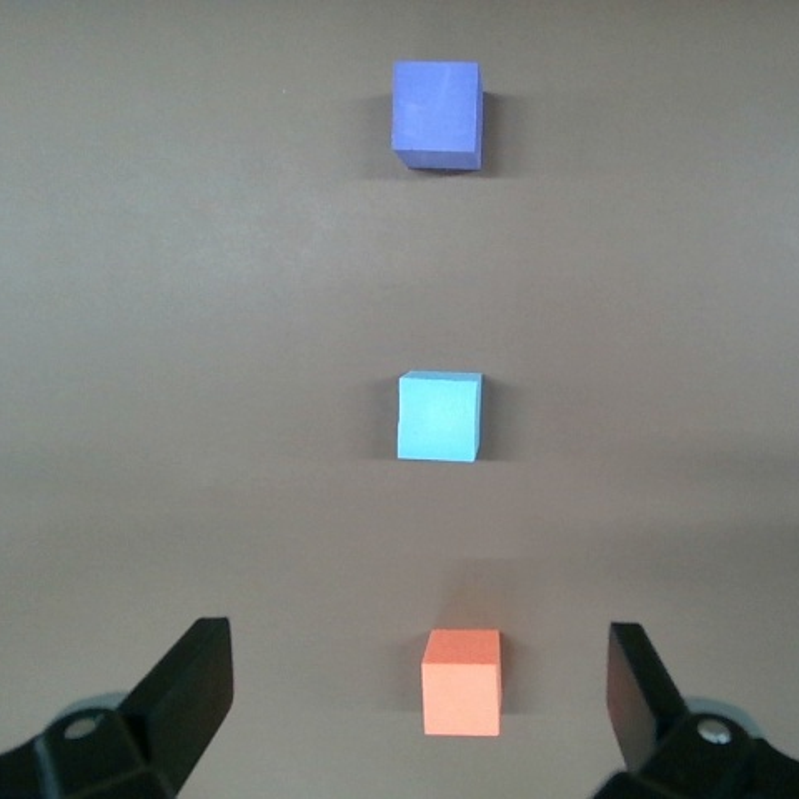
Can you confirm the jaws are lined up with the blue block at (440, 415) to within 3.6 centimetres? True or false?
true
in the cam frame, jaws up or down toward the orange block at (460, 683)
down
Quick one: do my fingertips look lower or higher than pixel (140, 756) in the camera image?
higher
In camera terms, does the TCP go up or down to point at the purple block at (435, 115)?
up
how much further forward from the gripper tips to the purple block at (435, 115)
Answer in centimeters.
31.6
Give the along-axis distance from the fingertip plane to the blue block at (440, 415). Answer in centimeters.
31.6
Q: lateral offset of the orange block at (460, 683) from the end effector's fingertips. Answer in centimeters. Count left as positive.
-0.7
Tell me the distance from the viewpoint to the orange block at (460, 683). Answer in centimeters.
52.0
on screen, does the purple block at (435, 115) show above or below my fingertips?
above
